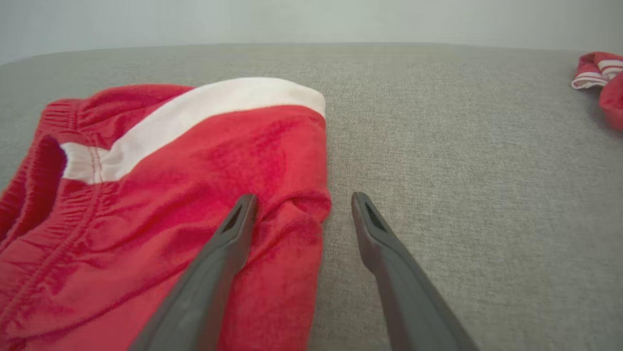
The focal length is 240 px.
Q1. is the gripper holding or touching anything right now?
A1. the fingers are open around the edge of the red fabric, and it doesn't look gripped yet, though one finger may be touching it.

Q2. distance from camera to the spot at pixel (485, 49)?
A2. 228 mm.

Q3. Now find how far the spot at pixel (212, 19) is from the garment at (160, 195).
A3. 447 mm.

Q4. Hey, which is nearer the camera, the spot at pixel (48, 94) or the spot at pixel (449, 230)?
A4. The spot at pixel (449, 230).

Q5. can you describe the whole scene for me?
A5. a piece of red fabric with a white stripe lies on a plain grey surface, with two dark gripper fingers reaching in from the bottom. another bit of red and white fabric is partly visible at the right edge. the background behind the surface is pale and plain.

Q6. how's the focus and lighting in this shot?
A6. soft, even light, slightly blurry

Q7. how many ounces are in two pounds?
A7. there are 32 ounces in two pounds.

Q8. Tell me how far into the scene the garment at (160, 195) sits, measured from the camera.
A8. 103 mm.

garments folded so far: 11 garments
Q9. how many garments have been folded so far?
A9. 11 garments have been folded so far.

